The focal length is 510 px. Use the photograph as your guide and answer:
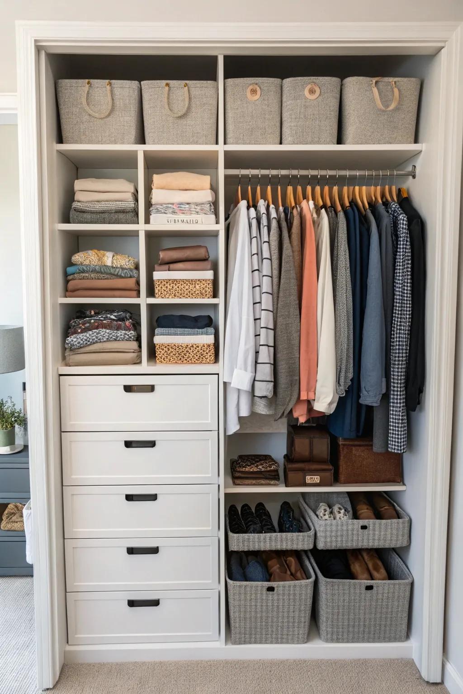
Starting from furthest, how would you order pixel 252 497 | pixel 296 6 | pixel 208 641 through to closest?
pixel 252 497 → pixel 208 641 → pixel 296 6

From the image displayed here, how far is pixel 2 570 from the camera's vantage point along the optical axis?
104 inches

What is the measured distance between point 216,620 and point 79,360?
1.20 meters

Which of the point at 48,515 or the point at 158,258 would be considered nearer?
the point at 48,515

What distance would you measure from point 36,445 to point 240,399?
30.9 inches

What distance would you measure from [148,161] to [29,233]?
59cm

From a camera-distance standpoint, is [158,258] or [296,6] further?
[158,258]

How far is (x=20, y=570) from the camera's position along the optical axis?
2656mm

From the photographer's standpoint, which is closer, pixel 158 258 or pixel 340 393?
pixel 340 393

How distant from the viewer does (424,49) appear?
1.82 metres

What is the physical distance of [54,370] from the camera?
6.39 ft

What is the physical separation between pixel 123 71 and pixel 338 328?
1.49 m

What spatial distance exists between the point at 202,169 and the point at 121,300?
0.76 meters

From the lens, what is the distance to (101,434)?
2.01 metres

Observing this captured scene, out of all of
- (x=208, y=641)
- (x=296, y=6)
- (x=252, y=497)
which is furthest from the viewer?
(x=252, y=497)

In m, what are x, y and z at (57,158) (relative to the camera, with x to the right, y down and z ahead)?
(-0.68, -0.74, 1.98)

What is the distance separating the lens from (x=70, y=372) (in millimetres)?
1981

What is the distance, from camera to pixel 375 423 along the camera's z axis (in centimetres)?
201

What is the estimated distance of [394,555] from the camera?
2.19 meters

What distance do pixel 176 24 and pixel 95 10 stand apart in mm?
283

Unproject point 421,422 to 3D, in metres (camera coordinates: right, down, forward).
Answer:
(0.74, 0.30, 1.99)

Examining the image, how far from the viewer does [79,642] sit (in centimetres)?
206

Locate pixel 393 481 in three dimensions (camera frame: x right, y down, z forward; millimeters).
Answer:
(689, 572, 2154)
